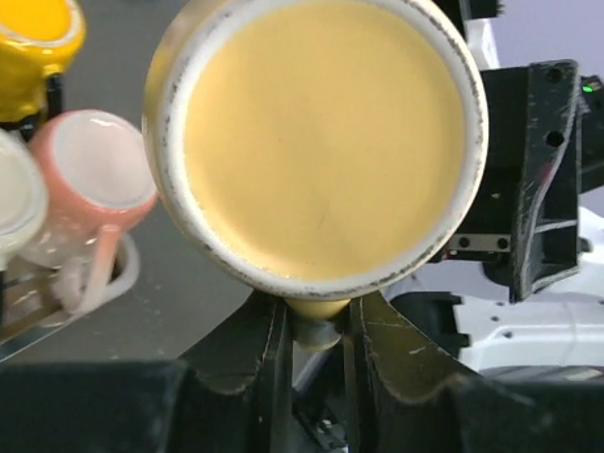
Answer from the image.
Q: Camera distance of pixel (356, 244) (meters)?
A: 0.091 m.
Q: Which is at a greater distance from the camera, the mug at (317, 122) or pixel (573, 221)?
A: Pixel (573, 221) is the more distant one.
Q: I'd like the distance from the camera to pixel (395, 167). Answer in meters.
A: 0.086 m from the camera.
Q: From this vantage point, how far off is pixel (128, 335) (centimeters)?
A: Looks like 40.2 cm.
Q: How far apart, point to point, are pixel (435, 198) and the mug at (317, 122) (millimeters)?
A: Roughly 24 mm.
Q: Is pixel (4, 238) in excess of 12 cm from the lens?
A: Yep
